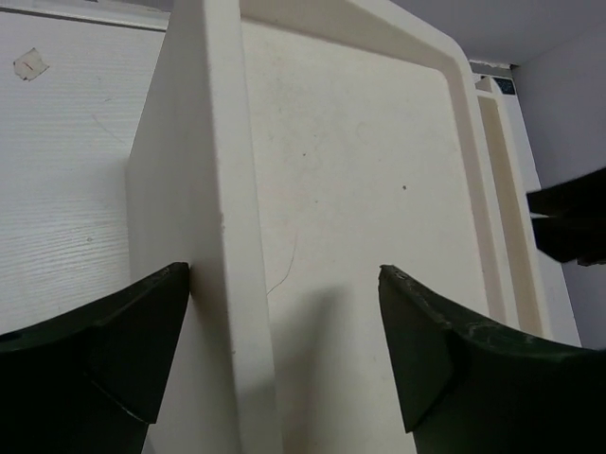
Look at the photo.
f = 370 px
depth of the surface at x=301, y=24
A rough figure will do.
I'd say 18 centimeters.
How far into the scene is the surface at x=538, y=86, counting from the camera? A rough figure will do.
It's roughly 77 centimeters from the lens.
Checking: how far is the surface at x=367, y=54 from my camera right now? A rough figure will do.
About 21 centimeters from the camera.
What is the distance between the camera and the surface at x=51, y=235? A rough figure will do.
The camera is 33 centimeters from the surface at x=51, y=235.
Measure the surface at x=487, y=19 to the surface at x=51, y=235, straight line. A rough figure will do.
Around 68 centimeters.
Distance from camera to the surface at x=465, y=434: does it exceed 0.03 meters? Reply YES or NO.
YES
